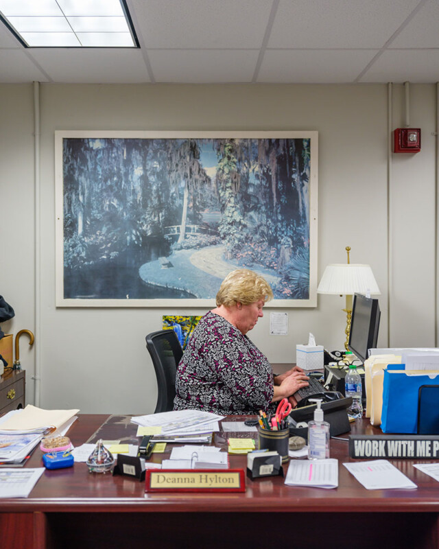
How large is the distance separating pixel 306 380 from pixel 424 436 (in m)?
0.93

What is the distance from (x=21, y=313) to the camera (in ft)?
11.0

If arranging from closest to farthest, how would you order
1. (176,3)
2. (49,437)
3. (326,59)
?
(49,437) < (176,3) < (326,59)

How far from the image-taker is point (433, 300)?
3.41 metres

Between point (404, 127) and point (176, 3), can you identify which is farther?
point (404, 127)

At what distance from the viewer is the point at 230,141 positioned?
132 inches

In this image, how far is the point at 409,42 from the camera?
2.74 m

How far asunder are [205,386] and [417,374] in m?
0.85

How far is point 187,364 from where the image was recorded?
2096 millimetres

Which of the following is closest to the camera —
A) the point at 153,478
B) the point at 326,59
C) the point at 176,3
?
the point at 153,478

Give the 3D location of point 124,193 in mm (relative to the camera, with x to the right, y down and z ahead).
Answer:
(-662, -561, 3340)

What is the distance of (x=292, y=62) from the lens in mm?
3006

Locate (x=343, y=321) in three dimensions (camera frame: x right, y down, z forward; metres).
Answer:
(0.88, 0.33, 3.40)

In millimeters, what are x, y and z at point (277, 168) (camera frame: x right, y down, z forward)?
(405, -740, 3350)

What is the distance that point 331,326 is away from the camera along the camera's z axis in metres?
3.40

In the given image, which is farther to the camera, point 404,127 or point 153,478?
point 404,127

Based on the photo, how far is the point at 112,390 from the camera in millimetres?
3371

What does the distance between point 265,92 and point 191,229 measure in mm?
1099

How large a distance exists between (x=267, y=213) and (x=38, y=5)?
1.81 metres

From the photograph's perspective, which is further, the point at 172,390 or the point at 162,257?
the point at 162,257

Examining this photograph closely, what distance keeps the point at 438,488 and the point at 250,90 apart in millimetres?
2826

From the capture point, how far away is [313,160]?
11.0 ft

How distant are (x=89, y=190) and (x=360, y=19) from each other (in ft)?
6.50
